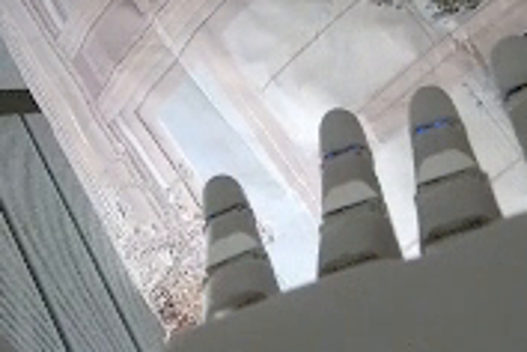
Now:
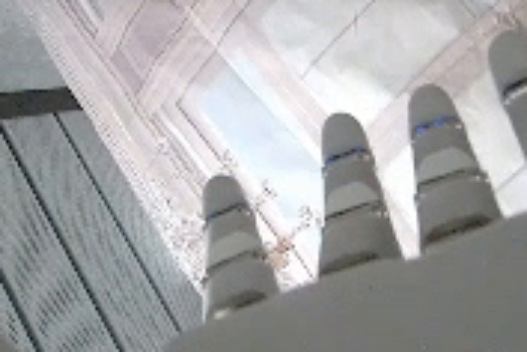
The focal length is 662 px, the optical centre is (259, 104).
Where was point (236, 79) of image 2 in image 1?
[196, 89]
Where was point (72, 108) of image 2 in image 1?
[32, 110]
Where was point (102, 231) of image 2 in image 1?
[62, 236]
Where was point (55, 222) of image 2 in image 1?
[13, 224]
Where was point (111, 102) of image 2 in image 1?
[70, 106]
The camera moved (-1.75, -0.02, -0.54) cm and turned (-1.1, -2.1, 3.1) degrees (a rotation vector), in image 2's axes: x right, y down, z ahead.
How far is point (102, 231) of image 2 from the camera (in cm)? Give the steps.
Match in image 1: (62, 236)
Lens distortion: small, but non-square pixels can throw off triangulation
Estimated depth: about 175.5 cm
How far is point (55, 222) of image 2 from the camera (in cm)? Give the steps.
Match in image 1: (13, 224)
Lens distortion: small, but non-square pixels can throw off triangulation
Estimated depth: about 166.0 cm
